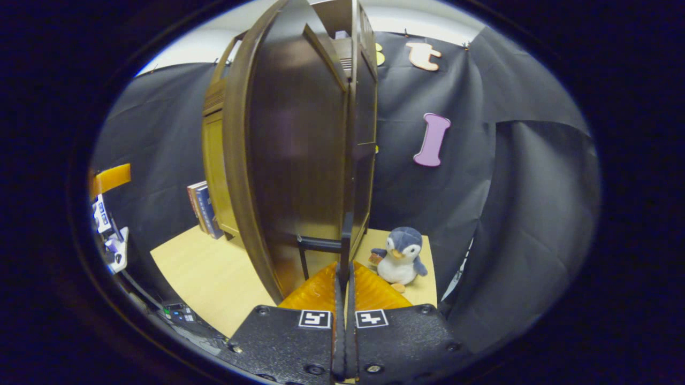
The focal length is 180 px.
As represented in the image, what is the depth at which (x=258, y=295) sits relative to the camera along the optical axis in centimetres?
38.7

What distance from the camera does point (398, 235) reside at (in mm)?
407

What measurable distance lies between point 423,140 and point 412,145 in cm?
6.4

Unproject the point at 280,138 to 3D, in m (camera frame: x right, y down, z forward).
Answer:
(-0.043, -0.045, 0.106)

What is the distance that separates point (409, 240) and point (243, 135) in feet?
1.36

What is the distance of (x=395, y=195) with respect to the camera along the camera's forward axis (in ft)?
2.83

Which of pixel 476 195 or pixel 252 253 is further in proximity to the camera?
pixel 476 195

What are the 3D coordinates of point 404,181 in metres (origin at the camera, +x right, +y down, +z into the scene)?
(0.308, -0.089, 0.824)

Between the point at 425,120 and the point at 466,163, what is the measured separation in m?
0.32

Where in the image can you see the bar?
[320, 243]

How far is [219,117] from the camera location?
0.38 m

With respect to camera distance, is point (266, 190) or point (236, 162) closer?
point (236, 162)

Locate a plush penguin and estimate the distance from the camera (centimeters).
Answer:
(400, 255), 39.6 centimeters

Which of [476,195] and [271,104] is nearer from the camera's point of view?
[271,104]

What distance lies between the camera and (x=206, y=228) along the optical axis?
2.063ft

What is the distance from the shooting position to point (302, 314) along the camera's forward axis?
0.06 metres

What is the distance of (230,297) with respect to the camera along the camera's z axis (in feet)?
1.15

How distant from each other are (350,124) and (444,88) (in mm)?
756

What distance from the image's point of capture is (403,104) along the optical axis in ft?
2.25
